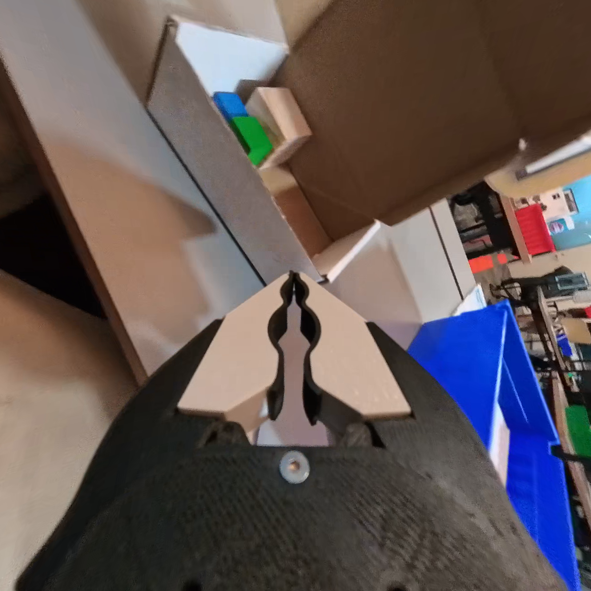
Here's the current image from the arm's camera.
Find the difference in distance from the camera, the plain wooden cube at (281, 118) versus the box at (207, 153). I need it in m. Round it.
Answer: 0.03 m
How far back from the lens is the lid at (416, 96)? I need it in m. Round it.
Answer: 0.16 m
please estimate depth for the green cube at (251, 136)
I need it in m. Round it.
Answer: 0.17 m
